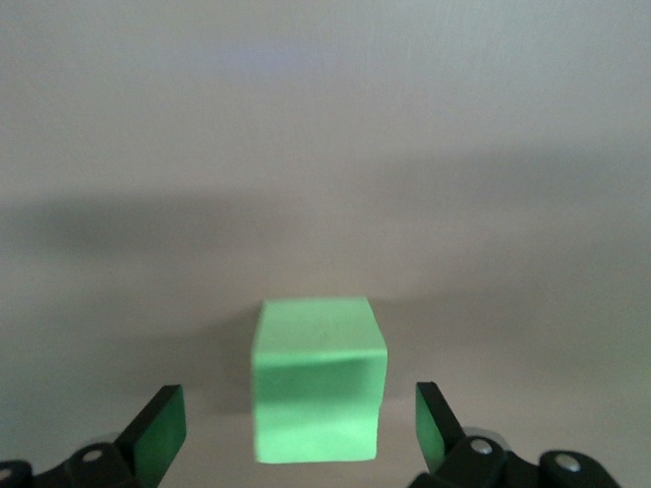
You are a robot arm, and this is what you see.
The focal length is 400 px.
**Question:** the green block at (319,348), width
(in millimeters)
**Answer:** 56 mm

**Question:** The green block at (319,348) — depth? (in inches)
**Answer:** 6.7 in

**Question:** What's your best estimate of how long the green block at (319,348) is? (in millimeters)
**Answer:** 80 mm

